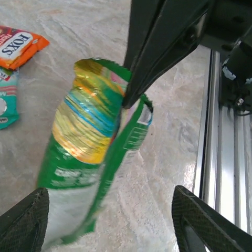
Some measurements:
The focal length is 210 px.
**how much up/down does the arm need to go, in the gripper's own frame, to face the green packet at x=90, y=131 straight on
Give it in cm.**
1.5 centimetres up

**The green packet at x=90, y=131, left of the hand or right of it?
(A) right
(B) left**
B

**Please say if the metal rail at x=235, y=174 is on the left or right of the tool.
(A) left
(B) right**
B

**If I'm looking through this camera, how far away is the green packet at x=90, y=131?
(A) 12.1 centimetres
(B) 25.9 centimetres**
A

